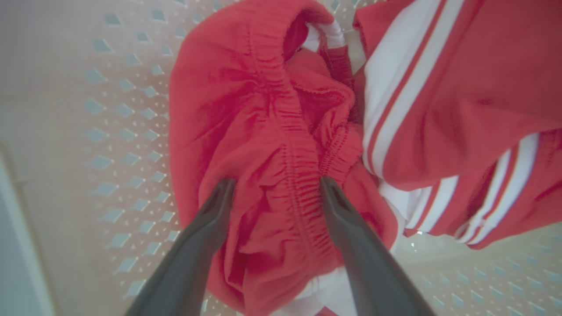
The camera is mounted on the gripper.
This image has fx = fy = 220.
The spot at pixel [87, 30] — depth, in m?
0.089
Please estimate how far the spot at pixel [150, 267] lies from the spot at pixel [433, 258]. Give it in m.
0.206
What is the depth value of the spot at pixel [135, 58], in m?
0.114
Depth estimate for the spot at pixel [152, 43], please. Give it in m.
0.114
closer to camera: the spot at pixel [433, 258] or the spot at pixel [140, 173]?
spot at pixel [140, 173]
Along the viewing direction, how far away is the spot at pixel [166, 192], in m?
0.150
